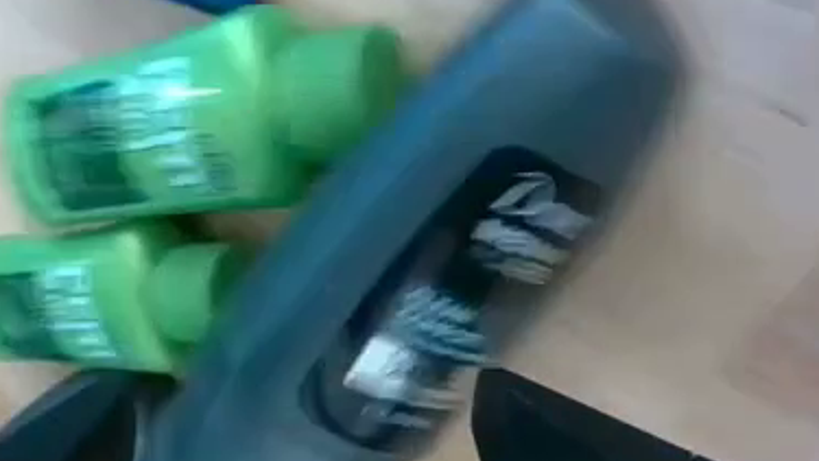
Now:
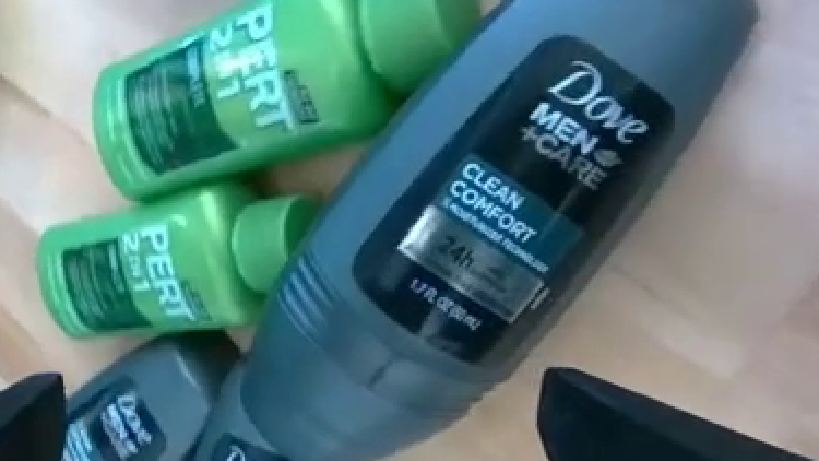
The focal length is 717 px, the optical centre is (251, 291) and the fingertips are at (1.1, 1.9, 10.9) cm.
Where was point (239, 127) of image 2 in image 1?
[151, 182]
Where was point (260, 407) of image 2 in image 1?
out of view
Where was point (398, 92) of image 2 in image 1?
[314, 163]
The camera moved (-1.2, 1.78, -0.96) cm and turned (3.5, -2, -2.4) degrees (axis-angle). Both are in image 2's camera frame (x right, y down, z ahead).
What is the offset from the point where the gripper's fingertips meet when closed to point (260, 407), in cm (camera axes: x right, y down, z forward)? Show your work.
Same point in image 1: out of view, so can't triangulate
Depth by eye ≈ 14.7 cm
Right of the camera = (x − centre x) × depth ÷ focal length = (260 − 251) × 14.7 ÷ 717 = 0.2 cm
Down from the camera = (y − centre y) × depth ÷ focal length = (407 − 291) × 14.7 ÷ 717 = 2.4 cm
From the fingertips = (right, down, depth) − fingertips = (0.2, 2.4, 14.7) − (1.1, 1.9, 10.9) = (-0.9, 0.5, 3.8) cm
Would closing now pinch that exact spot? no
